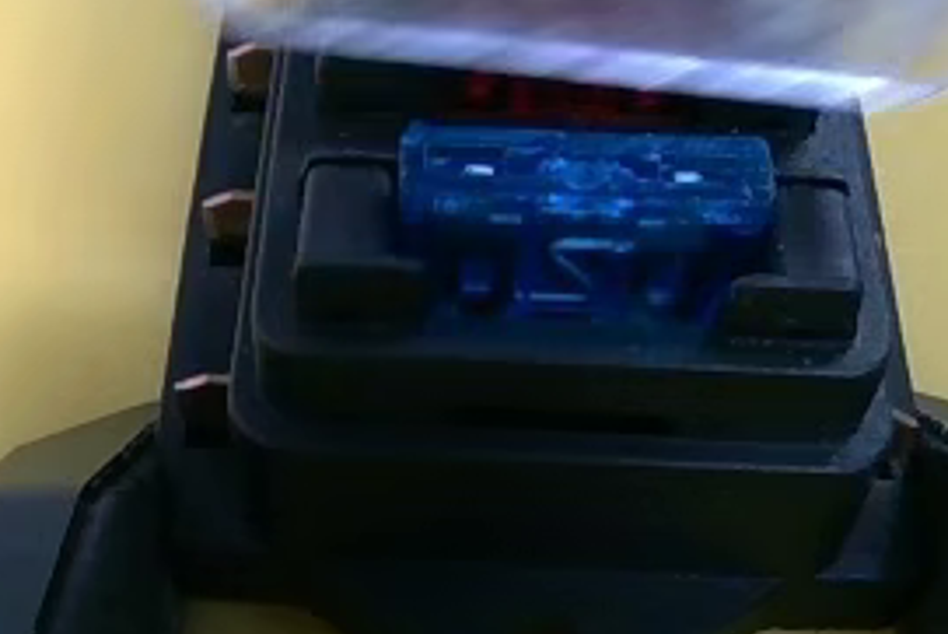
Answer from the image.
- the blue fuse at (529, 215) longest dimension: 2.0 centimetres
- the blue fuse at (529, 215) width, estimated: 1.0 centimetres
